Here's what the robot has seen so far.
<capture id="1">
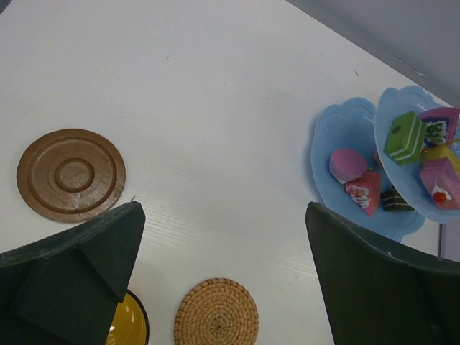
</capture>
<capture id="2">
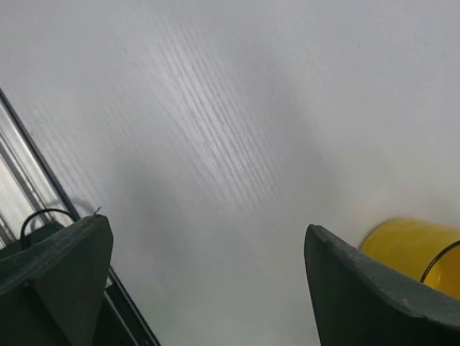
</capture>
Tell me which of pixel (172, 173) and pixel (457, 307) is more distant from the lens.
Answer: Pixel (172, 173).
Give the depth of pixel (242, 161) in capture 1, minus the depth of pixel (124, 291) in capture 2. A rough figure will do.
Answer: 0.11 meters.
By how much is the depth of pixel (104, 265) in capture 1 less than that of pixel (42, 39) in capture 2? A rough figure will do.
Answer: 0.18 meters.
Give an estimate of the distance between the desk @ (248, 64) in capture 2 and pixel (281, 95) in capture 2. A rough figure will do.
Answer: 0.03 meters.
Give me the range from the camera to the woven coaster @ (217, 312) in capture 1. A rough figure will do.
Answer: 0.34 meters.
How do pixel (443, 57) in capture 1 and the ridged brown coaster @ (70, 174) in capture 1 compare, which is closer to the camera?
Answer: The ridged brown coaster @ (70, 174) in capture 1.
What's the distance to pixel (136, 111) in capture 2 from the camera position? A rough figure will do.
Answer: 0.30 meters.
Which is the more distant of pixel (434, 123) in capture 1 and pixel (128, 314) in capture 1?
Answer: Pixel (434, 123) in capture 1.
